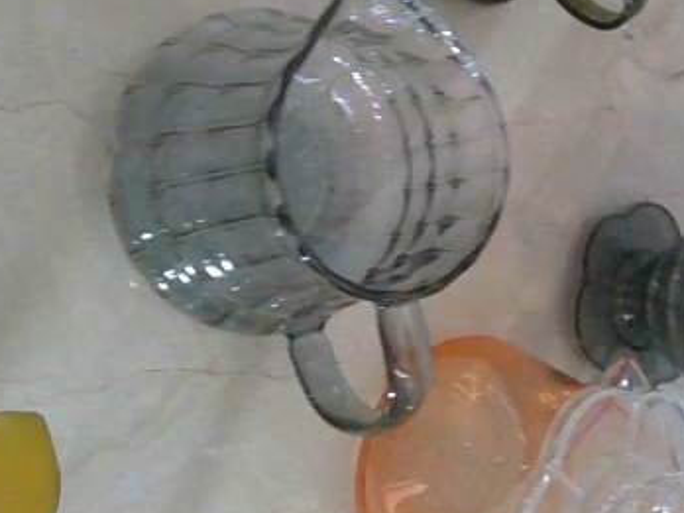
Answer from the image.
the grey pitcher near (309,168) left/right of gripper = Left.
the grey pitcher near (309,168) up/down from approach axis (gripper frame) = Down 5.7 centimetres.
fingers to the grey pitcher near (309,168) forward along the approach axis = 19.1 centimetres.
